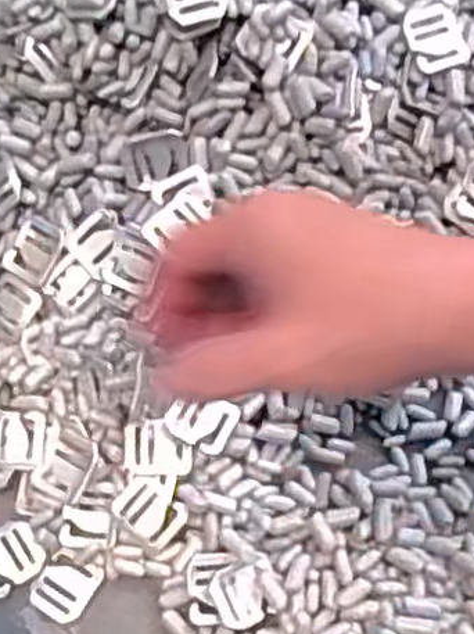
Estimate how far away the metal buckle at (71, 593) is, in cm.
47.1
